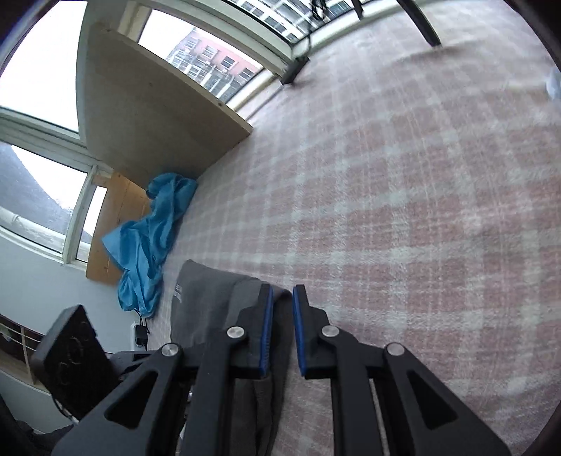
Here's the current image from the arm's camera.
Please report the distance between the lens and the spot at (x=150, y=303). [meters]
0.487 m
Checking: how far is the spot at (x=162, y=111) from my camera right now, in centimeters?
30.2 cm
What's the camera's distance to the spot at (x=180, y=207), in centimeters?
47.9 cm
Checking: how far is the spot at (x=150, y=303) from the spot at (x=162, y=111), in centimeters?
46.5 cm
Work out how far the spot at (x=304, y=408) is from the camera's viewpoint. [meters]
0.127 m
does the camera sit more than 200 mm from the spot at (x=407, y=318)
Nope
